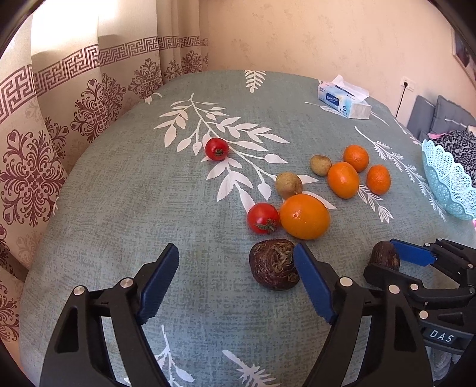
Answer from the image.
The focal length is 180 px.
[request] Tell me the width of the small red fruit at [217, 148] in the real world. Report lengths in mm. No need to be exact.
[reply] 29
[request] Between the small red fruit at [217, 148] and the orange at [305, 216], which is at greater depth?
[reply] small red fruit
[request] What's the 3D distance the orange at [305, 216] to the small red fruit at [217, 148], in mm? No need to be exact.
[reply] 126
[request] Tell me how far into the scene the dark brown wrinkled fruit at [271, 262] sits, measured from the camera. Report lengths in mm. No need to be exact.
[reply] 115
